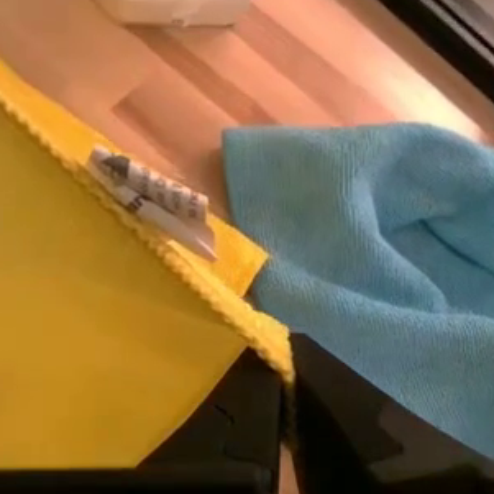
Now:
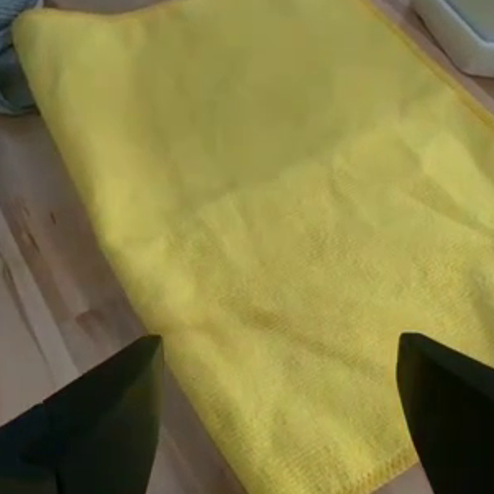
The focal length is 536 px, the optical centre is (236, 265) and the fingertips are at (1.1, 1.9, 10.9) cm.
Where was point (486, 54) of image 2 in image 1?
[134, 3]
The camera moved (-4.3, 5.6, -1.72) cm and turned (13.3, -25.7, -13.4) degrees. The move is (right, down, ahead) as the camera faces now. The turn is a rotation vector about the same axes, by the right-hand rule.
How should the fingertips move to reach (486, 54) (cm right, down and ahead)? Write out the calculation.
In image 1: (134, 3)
Lens distortion: small
Without the rotation = (134, 3) rotated by (-13.3, 25.7, 13.4) degrees = (424, 150)
Parallax in y = 150 - 54 = 96 px
Pixels from centre = 150 - 265 = -115 px
Depth = (focal length × move down - pixels from centre × move ahead) / parallax = (536 × 5.6 - (-115) × (-1.72)) / 96 = (3001.6 - 197.8) / 96 = 2803.8 / 96 = 29.2 cm
Right of the camera ≈ 13.8 cm
Down from the camera ≈ -11.6 cm
From the fingertips = (right, down, depth) - fingertips = (13.8, -11.6, 29.2) - (1.1, 1.9, 10.9) = (12.7, -13.5, 18.3) cm
Between the fingers? no
